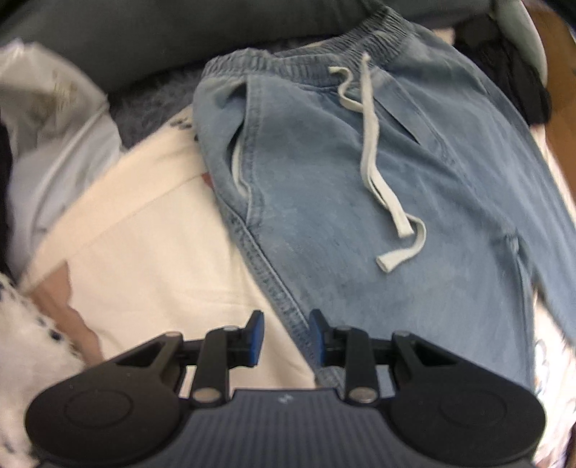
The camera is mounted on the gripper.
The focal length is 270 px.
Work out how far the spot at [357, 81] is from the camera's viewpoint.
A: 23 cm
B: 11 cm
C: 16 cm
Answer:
A
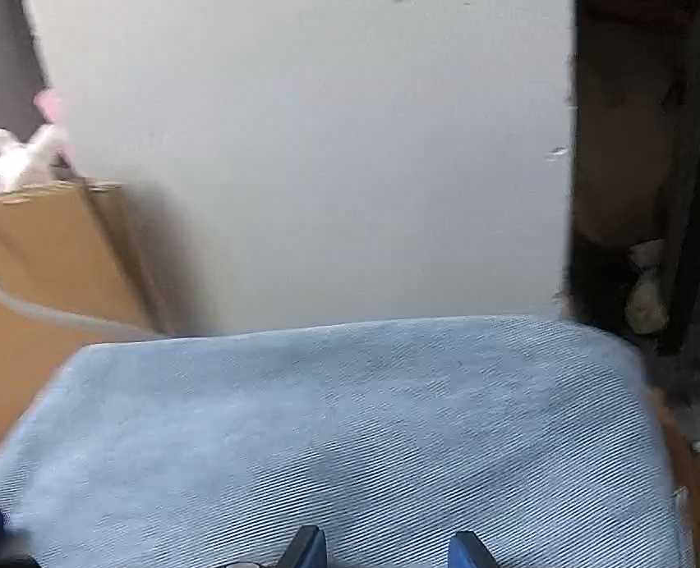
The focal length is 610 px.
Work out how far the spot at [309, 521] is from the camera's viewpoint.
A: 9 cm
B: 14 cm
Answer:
B
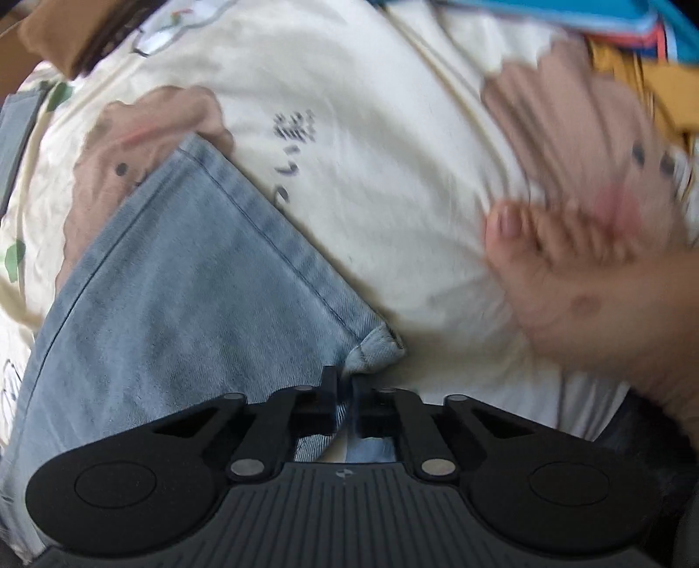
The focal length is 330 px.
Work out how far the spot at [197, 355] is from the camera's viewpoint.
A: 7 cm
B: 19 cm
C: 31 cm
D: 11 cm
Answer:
B
